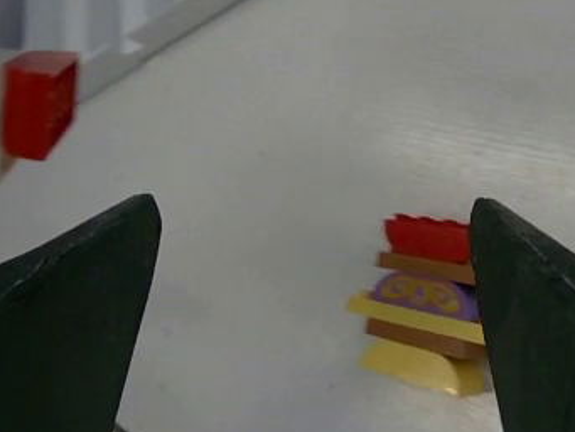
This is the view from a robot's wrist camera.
To back off from the small brown rectangular plastic brick near 447,346, should the gripper slide right or left? left
As seen in the picture, which way should the gripper move horizontally to close the gap between itself and the red curved lego near 440,240? right
If the gripper were moved 8cm forward, would its fingertips stop short of the red curved lego near 440,240? (Y/N) Y
